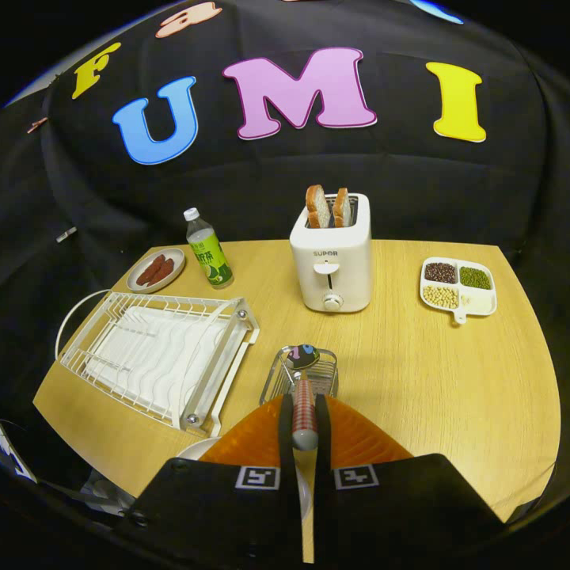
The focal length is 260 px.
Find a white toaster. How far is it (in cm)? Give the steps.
Location: (329, 248)
Edge pixels: (293, 253), (371, 251)
Size in pixels = sqrt((371 - 293)^2 + (253 - 251)^2) = 78 px
Actual size ≈ 11.1 cm
Distance from the camera = focal length * actual size / size in pixels = 260 * 11.1 / 78 = 37.0 cm
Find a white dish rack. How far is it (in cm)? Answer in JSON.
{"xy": [157, 349], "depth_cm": 42.7}
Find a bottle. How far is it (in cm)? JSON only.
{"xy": [203, 240], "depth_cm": 46.2}
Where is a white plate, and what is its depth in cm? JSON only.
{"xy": [175, 254], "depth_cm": 68.4}
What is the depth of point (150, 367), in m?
0.396
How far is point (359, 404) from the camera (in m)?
0.309
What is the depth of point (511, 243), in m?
0.654
